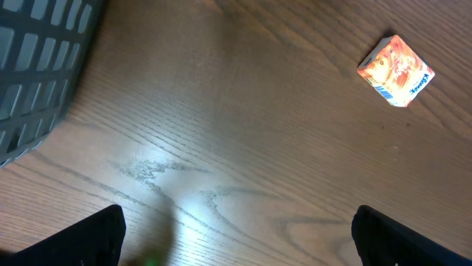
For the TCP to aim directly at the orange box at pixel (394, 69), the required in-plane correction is 184 mm right and 17 mm up.
